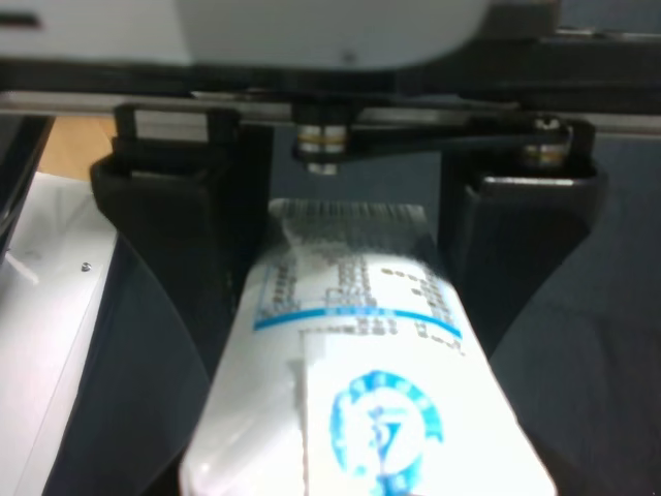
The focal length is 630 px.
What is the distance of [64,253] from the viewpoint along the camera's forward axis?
556 mm

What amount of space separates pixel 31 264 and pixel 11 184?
165mm

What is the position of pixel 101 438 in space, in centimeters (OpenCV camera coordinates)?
(-13.5, 11.1, 37.2)

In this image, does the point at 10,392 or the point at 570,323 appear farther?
the point at 10,392

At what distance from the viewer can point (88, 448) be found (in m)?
0.37

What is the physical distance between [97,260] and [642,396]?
0.43m

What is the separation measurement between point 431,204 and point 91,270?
0.30m

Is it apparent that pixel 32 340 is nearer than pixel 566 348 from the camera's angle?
No

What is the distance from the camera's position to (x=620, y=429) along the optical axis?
0.39 meters

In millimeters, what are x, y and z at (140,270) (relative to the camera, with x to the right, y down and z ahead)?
(-124, 14, 407)

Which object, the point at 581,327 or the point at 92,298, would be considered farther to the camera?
the point at 92,298

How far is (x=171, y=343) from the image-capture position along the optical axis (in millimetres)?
389

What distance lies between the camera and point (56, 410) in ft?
1.63

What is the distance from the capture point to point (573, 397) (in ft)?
1.30

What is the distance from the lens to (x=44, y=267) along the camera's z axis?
1.813ft

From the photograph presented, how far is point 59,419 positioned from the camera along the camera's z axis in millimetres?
492

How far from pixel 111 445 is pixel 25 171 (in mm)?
189
